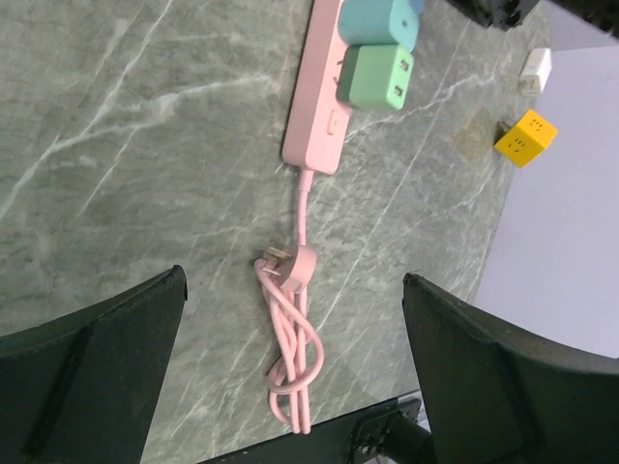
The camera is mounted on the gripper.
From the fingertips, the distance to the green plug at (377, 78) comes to 6.8 in.
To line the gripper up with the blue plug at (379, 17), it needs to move 2.0 in to the right.
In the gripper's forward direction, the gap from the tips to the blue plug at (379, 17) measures 7.3 in.
